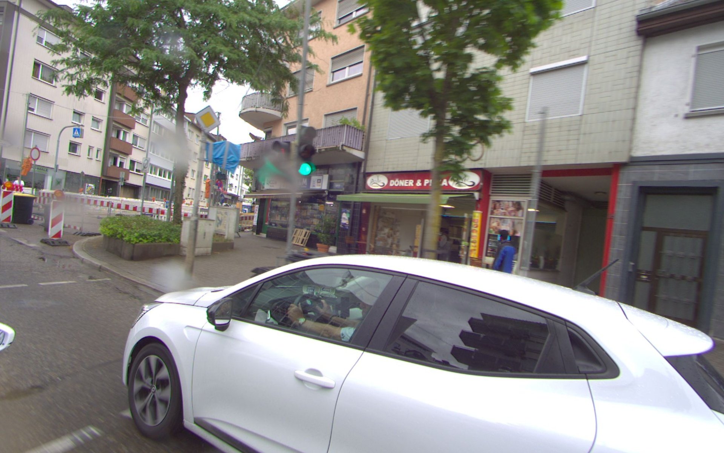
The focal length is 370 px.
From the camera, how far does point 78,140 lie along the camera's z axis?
36.9m

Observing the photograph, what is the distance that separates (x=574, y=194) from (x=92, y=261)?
14551 mm

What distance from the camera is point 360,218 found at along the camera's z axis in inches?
626

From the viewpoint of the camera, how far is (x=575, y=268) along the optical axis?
14314 mm

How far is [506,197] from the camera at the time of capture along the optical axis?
12049 mm

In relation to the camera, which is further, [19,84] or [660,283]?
[19,84]

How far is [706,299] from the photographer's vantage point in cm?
804

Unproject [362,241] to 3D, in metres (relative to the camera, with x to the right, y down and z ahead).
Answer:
(-0.05, 0.18, 16.00)

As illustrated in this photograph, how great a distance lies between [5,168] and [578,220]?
41937 mm

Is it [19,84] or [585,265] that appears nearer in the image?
[585,265]

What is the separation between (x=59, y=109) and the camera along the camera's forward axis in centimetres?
3470

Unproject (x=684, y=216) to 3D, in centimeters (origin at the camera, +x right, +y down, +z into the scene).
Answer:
(741, -44, 861)

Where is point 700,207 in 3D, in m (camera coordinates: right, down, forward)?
(7.62, -0.62, 8.41)

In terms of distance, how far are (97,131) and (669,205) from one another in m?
47.5

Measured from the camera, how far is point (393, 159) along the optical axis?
14.6m

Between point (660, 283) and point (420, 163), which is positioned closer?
point (660, 283)

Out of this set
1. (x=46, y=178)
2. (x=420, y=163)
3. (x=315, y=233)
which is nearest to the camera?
(x=420, y=163)

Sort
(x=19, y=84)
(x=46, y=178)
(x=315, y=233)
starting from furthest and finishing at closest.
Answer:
(x=46, y=178), (x=19, y=84), (x=315, y=233)

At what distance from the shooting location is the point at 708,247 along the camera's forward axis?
820cm

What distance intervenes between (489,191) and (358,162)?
6.11 meters

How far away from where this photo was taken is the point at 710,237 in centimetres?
822

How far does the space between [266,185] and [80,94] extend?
990 centimetres

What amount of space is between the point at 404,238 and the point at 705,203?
813cm
